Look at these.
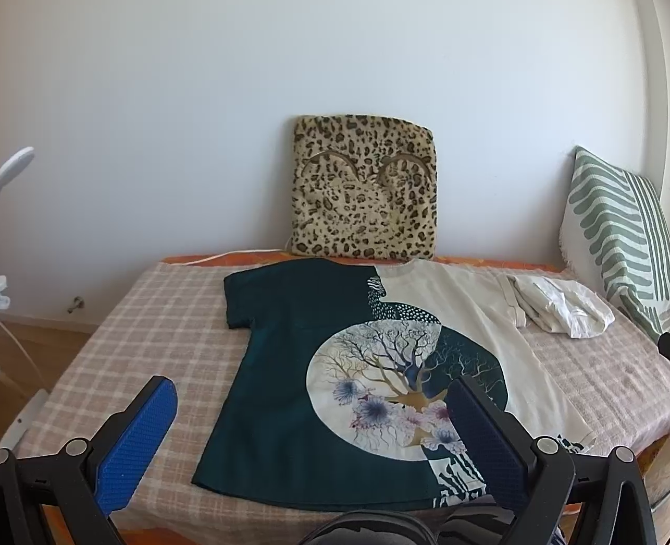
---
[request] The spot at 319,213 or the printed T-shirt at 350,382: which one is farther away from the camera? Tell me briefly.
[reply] Probably the spot at 319,213.
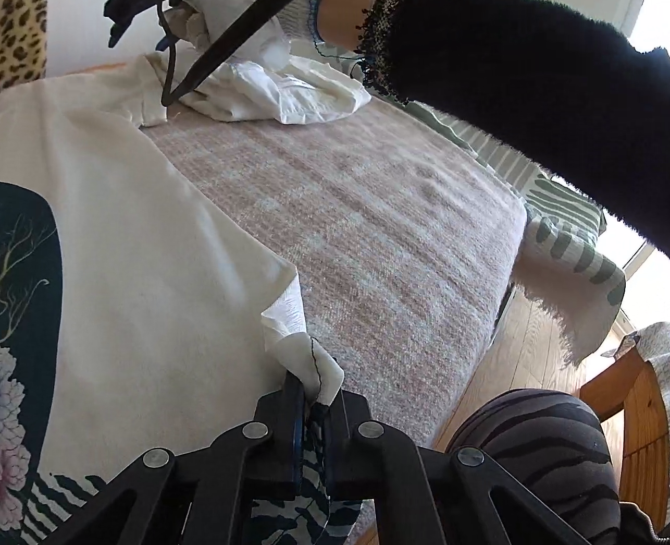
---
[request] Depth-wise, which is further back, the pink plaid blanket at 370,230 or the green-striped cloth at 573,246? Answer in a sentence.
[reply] I think the green-striped cloth.
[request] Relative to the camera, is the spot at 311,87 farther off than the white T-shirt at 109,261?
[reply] yes
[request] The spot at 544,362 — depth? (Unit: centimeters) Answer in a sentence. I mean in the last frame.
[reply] It's roughly 80.1 centimeters from the lens.
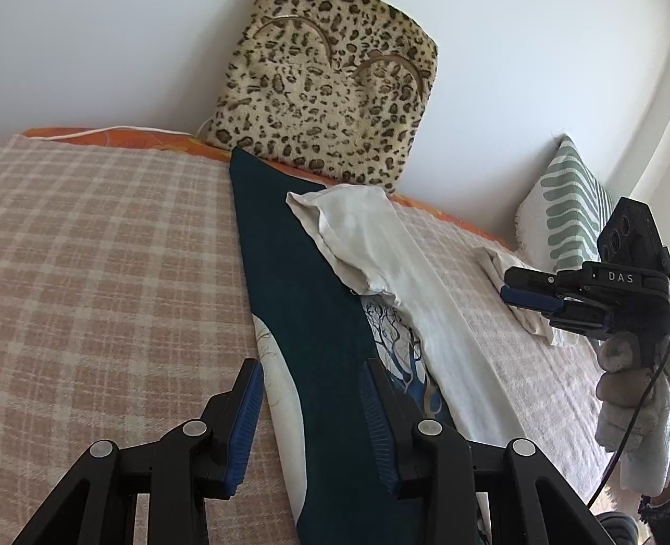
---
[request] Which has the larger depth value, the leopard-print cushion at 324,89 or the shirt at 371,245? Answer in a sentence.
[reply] The leopard-print cushion, it's more distant.
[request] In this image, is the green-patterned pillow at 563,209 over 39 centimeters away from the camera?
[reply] yes
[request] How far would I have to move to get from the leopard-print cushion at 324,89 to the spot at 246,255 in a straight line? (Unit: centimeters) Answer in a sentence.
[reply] It's about 36.1 centimeters.
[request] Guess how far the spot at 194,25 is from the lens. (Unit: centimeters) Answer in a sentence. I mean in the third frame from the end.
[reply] The spot at 194,25 sits about 60.3 centimeters away.
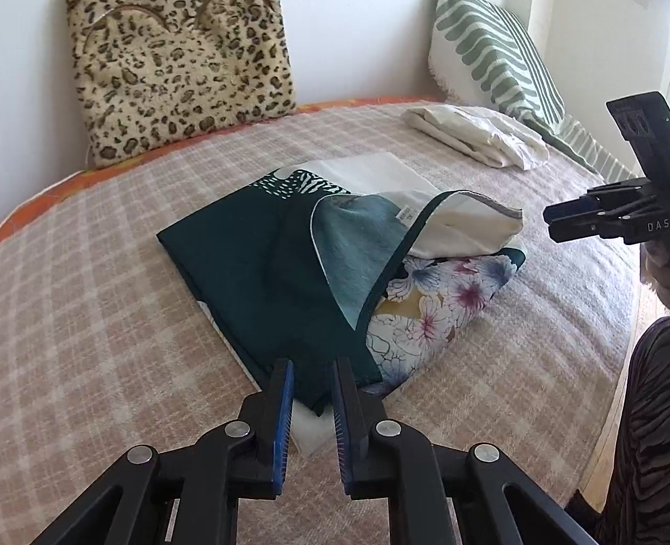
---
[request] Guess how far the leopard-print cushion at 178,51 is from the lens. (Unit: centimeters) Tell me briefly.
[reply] 37.0 centimeters, roughly.
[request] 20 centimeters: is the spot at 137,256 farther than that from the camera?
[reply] yes
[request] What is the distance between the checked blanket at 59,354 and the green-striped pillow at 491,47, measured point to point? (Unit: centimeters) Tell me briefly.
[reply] About 105.2 centimeters, straight-line.
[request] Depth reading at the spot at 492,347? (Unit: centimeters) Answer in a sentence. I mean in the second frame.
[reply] The spot at 492,347 sits about 75.9 centimeters away.
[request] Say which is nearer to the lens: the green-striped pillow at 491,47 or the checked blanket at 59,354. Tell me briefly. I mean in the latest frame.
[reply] The checked blanket.
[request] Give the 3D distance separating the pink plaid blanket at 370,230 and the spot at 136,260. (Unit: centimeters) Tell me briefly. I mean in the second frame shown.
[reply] approx 14.8 centimeters
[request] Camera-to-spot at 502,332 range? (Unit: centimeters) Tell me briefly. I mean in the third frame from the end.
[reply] Looks like 81.7 centimeters.
